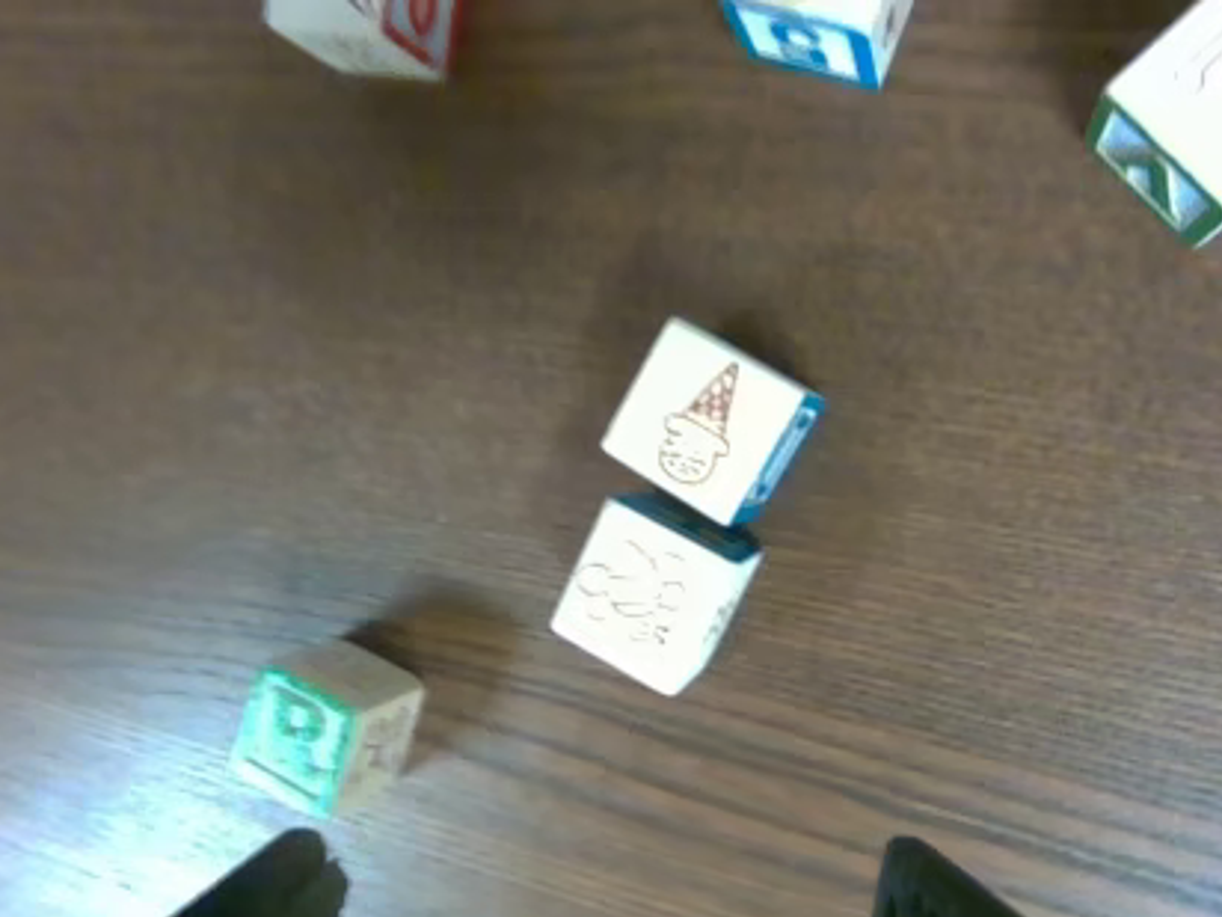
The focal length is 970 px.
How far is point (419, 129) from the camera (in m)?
0.237
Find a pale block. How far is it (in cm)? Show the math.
Position in the image: (713, 419)
Endpoints: (671, 491), (751, 356)
Apparent size = √((751 - 671)² + (491 - 356)²) = 157 px
Real size ≈ 3.0 cm
Depth = focal length · real size / apparent size = 970 · 3.0 / 157 = 18.5 cm
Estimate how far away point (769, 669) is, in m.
0.216
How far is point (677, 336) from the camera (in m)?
0.186
